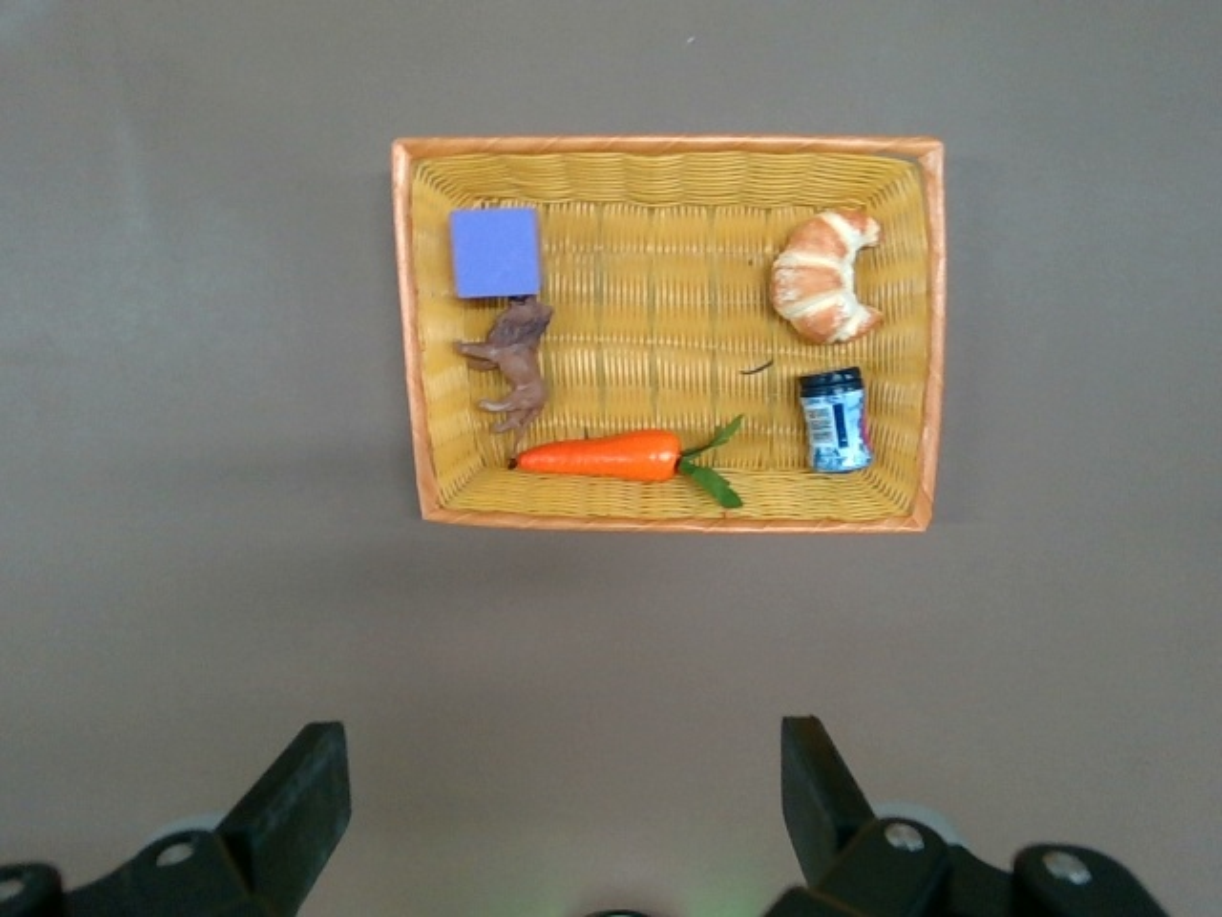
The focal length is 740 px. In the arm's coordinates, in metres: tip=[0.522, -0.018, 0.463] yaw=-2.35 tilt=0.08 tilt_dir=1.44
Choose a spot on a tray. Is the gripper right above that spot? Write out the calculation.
Tray: at (669, 149)
Going straight down, the gripper lands at: (629, 450)
Error right in the image ≈ 0.031 m
Error up in the image ≈ 0.216 m
Image right, in the arm's axes = (cos(yaw), sin(yaw)) = (cos(-2.35), sin(-2.35)) = (-0.703, -0.711)
Image up, in the arm's axes = (-sin(yaw), cos(yaw)) = (0.711, -0.703)
Move = error right × image right + error up × image up = 0.031 × (-0.703, -0.711) + 0.216 × (0.711, -0.703) = (0.132, -0.174) m
New position = tip + move = (0.522, -0.018) + (0.132, -0.174) = (0.654, -0.192) m
Distance to move = √(0.132² + (-0.174)²) = 0.218 m
Lined up (within 0.02 m)? 0.218 ≥ 0.02, so no
